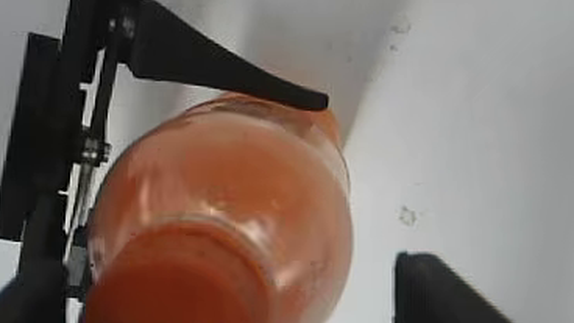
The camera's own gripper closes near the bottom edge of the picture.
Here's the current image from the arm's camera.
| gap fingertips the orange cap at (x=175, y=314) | 1.0 cm |
